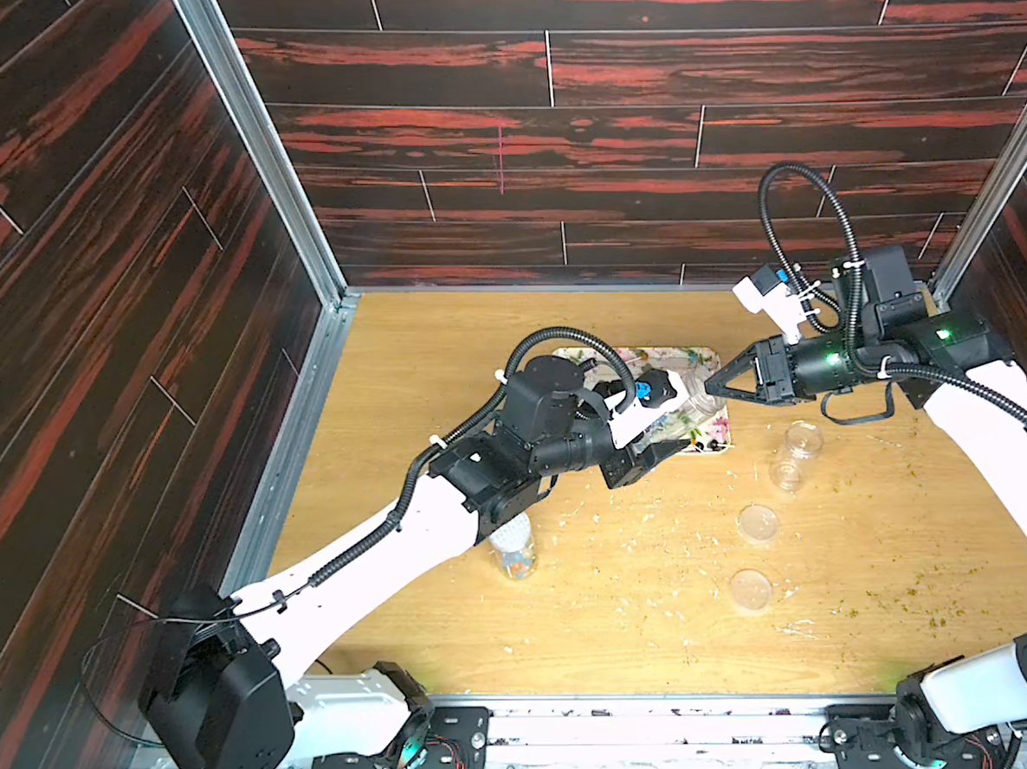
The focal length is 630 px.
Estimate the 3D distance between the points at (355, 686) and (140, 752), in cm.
38.6
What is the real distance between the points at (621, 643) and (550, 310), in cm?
60.9
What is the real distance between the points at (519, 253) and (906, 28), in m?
0.699
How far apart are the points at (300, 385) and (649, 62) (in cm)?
80.6
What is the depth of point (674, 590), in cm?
86.9
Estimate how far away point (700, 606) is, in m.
0.852
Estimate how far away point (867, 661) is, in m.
0.815
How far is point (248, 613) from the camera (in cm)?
42.5
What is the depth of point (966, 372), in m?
0.497
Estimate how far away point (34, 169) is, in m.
0.607
